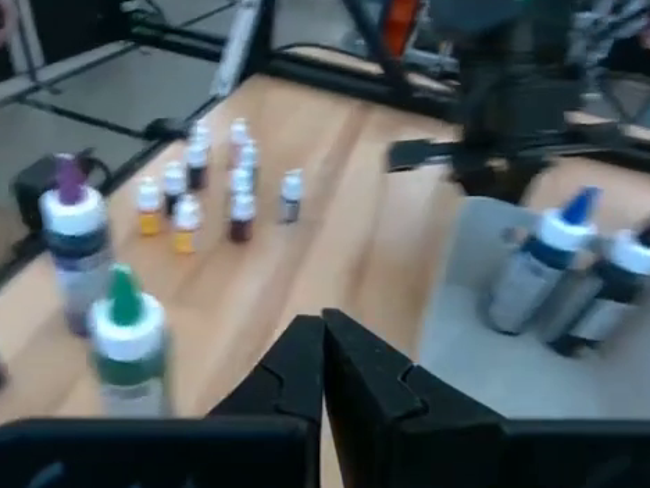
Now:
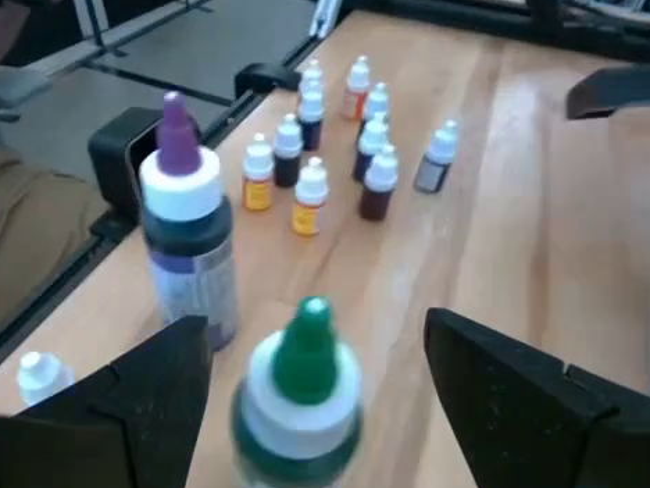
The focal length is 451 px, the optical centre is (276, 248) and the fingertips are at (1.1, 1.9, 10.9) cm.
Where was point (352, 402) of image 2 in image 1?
[155, 326]
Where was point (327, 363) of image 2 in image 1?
[134, 299]
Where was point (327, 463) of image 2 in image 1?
[144, 364]
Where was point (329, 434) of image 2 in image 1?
[140, 342]
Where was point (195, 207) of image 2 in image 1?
[81, 226]
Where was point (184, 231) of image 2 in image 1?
[75, 242]
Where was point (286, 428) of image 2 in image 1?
[115, 340]
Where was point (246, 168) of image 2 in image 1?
[139, 202]
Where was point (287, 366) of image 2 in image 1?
[114, 304]
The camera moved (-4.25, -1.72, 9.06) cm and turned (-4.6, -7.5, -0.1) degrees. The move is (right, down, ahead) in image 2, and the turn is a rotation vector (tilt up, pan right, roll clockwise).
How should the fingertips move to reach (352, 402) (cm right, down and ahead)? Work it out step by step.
Match in image 1: (155, 326)
Lens distortion: small
Corrected for the turn = (155, 326) rotated by (4.6, 7.5, 0.1) degrees = (217, 287)
Shift in x = 217 - 352 = -135 px
Pixels from centre = 217 - 276 = -59 px
Depth = (focal length × move right - pixels from centre × move ahead) / shift = (451 × (-4.25) - (-59) × 9.06) / (-135) = (-1916.75 - (-534.54)) / (-135) = -1382.21 / (-135) = 10.2 cm
Right of the camera = (x - centre x) × depth / focal length = (352 - 276) × 10.2 / 451 = 1.7 cm
Down from the camera = (y - centre y) × depth / focal length = (402 - 248) × 10.2 / 451 = 3.5 cm
Offset = (right, down, depth) - fingertips = (1.7, 3.5, 10.2) - (1.1, 1.9, 10.9) = (0.6, 1.6, -0.7) cm
Would the fingertips close on that exact spot? maybe
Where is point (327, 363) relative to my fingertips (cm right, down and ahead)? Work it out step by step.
Match in image 1: (134, 299)
Lens distortion: small
Corrected for the turn = (134, 299) rotated by (4.6, 7.5, 0.1) degrees = (197, 261)
Shift in x = 197 - 327 = -130 px
Pixels from centre = 197 - 276 = -79 px
Depth = (focal length × move right - pixels from centre × move ahead) / shift = (451 × (-4.25) - (-79) × 9.06) / (-130) = (-1916.75 - (-715.74)) / (-130) = -1201.01 / (-130) = 9.2 cm
Right of the camera = (x - centre x) × depth / focal length = (327 - 276) × 9.2 / 451 = 1.0 cm
Down from the camera = (y - centre y) × depth / focal length = (363 - 248) × 9.2 / 451 = 2.3 cm
Offset = (right, down, depth) - fingertips = (1.0, 2.3, 9.2) - (1.1, 1.9, 10.9) = (-0.1, 0.4, -1.7) cm
Would the fingertips close on that exact spot? yes
